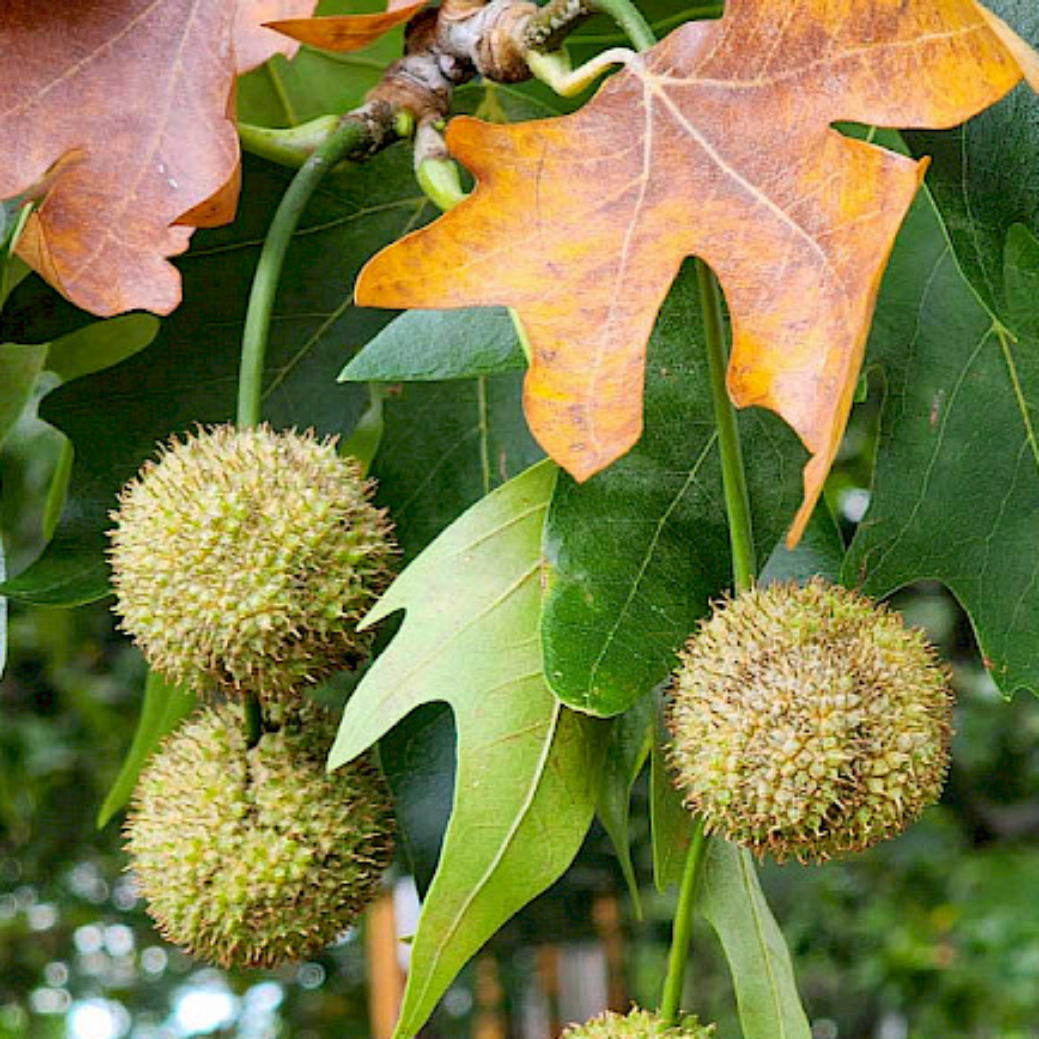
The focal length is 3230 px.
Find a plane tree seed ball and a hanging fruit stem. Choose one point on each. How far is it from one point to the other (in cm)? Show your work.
Plane tree seed ball: at (250, 561), depth ≈ 33.4 cm
Hanging fruit stem: at (264, 307), depth ≈ 34.7 cm
Offset in the image plane ≈ 2.8 cm
Depth offset = 34.7 - 33.4 = 1.3 cm
Straight-line distance = sqrt(offset in the image plane^2 + depth offset^2) = sqrt(2.8^2 + 1.3^2) = 3.1 cm
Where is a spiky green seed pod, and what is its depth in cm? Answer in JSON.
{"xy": [807, 721], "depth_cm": 31.6}
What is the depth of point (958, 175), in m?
0.323
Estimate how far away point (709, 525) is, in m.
0.338
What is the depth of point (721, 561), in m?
0.339
